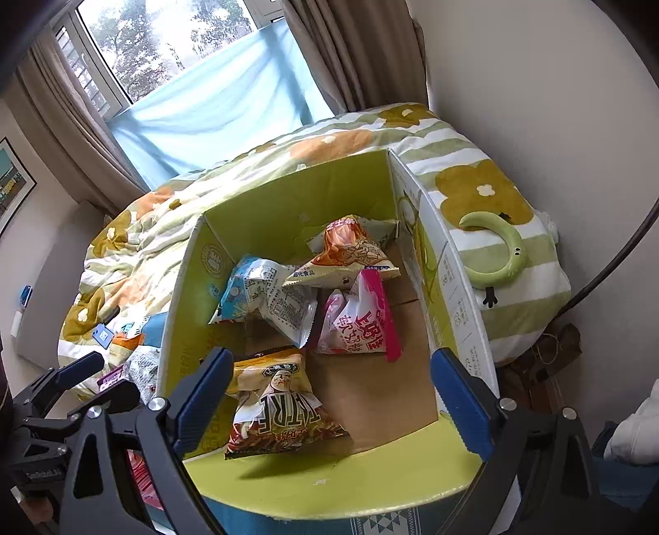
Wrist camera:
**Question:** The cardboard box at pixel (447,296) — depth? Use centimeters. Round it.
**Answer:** 17 cm.

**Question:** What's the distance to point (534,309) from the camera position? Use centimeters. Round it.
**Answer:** 38 cm.

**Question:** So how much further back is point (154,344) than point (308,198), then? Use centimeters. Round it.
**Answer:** 8 cm.

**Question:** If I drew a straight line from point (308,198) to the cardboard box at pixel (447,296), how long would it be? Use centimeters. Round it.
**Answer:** 19 cm.

